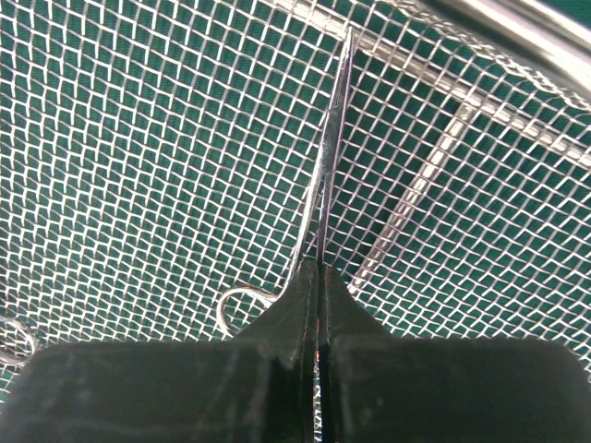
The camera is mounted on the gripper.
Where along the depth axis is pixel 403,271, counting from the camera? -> approx. 0.146 meters
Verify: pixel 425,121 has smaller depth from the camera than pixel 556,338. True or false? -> true
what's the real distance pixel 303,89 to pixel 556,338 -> approx. 0.134 meters
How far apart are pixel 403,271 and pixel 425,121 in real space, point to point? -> approx. 0.056 meters
